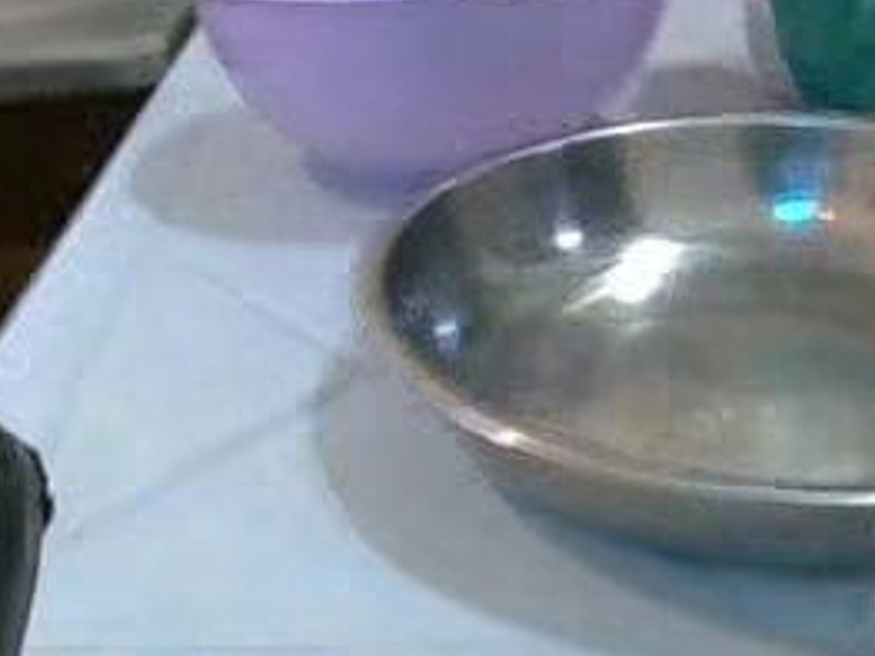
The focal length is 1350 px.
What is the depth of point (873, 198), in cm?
29.6
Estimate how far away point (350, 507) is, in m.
0.250
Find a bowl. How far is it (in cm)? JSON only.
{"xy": [420, 34], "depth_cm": 31.9}
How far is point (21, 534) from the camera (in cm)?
9.5
